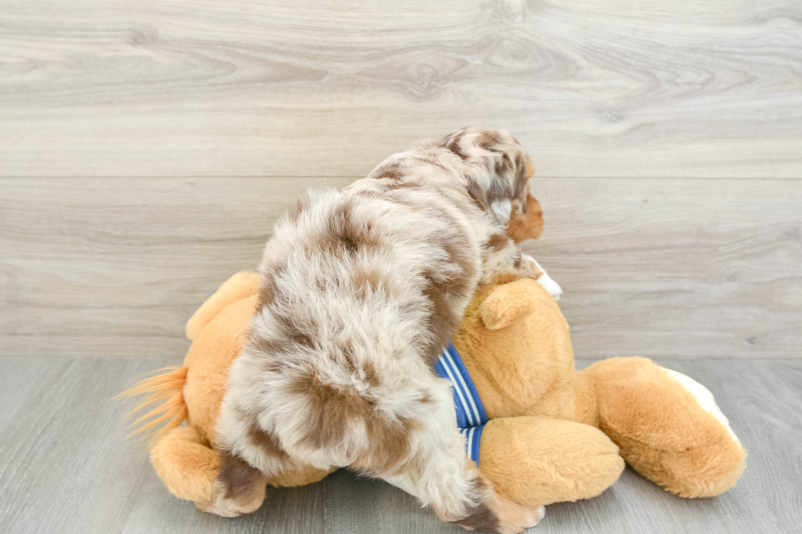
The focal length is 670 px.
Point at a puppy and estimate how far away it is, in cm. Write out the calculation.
Pixel: (376, 327)
Endpoints: (252, 510), (471, 127)
Size in pixels = √((471 - 252)² + (510 - 127)²) = 441 px
Real size ≈ 29.7 cm
Depth = focal length · real size / size in pixels = 670 · 29.7 / 441 = 45.1 cm
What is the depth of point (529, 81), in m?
0.644
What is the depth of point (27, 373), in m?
0.717
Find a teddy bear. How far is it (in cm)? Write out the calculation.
Pixel: (512, 400)
Endpoints: (129, 390), (733, 434)
Size in pixels = √((733 - 129)² + (434 - 390)²) = 606 px
Real size ≈ 47.4 cm
Depth = focal length · real size / size in pixels = 670 · 47.4 / 606 = 52.4 cm
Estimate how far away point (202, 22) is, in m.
0.629
